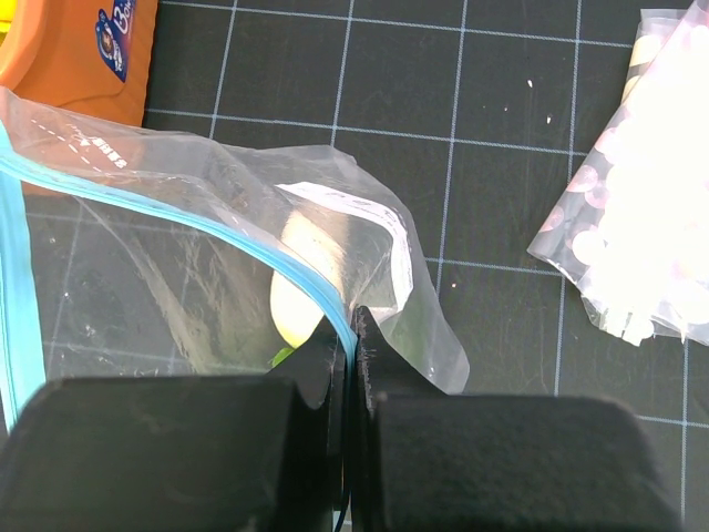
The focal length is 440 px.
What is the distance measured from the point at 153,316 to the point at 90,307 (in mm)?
54

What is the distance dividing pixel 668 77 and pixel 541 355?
25.3 cm

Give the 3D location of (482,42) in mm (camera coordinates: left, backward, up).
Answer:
(-115, -392, 203)

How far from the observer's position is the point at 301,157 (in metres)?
0.377

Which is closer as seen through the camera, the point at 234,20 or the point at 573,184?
the point at 573,184

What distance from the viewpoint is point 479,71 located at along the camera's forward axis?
38.8 cm

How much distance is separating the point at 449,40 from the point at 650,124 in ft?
0.607

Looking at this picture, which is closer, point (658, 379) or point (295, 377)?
point (295, 377)

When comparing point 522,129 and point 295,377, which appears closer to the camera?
point 295,377

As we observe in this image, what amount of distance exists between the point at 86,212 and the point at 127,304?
0.289ft

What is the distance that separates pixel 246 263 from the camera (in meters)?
0.356

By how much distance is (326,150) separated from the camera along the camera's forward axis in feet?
1.248

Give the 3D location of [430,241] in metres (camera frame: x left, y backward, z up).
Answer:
(-0.063, -0.369, 0.021)

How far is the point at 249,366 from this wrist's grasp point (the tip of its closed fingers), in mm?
228

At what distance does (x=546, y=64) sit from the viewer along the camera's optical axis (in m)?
0.388

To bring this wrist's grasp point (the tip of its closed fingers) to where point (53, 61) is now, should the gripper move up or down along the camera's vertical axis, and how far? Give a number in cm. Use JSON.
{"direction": "up", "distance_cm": 13.3}

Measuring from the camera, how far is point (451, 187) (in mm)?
374

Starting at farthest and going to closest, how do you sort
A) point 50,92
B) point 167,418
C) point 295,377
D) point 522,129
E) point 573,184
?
point 522,129 > point 573,184 > point 50,92 > point 295,377 > point 167,418

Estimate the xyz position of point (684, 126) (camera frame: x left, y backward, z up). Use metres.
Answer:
(-0.269, -0.352, 0.114)

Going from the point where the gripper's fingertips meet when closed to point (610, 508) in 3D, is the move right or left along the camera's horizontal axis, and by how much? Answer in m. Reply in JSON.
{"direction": "right", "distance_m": 0.020}

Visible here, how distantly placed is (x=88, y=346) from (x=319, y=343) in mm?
333

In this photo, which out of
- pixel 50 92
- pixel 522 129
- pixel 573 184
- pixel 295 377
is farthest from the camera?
pixel 522 129

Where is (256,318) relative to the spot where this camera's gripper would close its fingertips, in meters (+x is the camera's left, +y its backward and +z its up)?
(0.079, -0.206, -0.025)

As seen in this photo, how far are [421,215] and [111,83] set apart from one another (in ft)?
0.835

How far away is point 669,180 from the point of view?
0.347 metres

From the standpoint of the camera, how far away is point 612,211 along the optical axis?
1.102ft

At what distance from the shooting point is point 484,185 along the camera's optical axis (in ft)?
1.228
